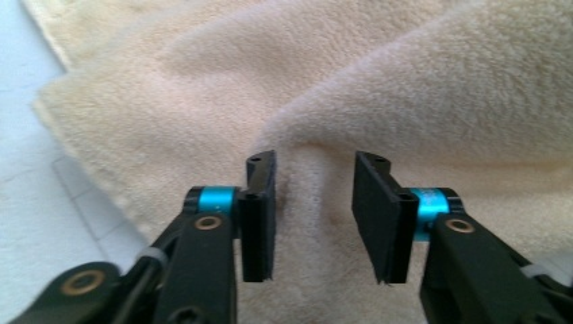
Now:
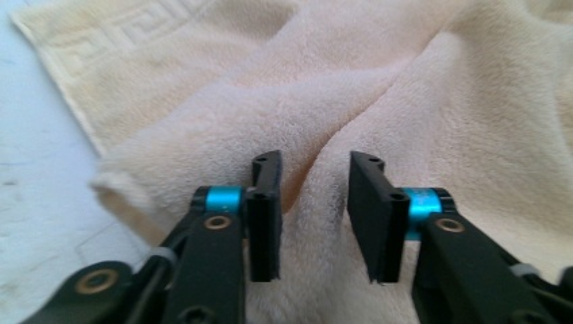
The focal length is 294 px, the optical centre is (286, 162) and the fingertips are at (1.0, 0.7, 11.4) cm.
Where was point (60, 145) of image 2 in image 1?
[39, 77]
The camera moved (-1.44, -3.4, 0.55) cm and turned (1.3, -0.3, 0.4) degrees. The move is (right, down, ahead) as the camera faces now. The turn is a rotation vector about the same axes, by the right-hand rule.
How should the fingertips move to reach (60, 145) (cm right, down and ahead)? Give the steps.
In image 1: (39, 77)
Lens distortion: small
Without the rotation = (39, 77) rotated by (-1.3, 0.3, -0.4) degrees = (43, 86)
Parallax in y = 86 - 145 = -59 px
Pixels from centre = 86 - 162 = -76 px
Depth = (focal length × move down - pixels from centre × move ahead) / parallax = (294 × (-3.4) - (-76) × 0.55) / (-59) = (-999.6 - (-41.8)) / (-59) = -957.8 / (-59) = 16.2 cm
Right of the camera ≈ -12.6 cm
Down from the camera ≈ -1.0 cm
Offset = (right, down, depth) - fingertips = (-12.6, -1.0, 16.2) - (1.0, 0.7, 11.4) = (-13.6, -1.7, 4.8) cm
Would the fingertips close on that exact spot? no
